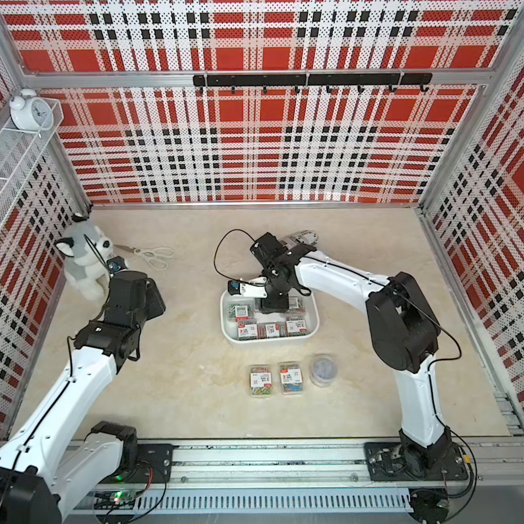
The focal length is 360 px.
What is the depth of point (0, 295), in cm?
84.5
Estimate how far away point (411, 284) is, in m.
0.56
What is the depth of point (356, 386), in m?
0.86
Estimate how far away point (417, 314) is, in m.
0.56
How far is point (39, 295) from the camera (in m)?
1.01
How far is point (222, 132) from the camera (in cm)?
107.8
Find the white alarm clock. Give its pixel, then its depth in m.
(27, 111), 0.810 m
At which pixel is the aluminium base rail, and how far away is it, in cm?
(225, 461), 76.1 cm
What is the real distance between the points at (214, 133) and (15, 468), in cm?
90.4
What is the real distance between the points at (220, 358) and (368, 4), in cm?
89.6
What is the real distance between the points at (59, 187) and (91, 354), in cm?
75.9
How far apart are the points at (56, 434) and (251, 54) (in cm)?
86.6
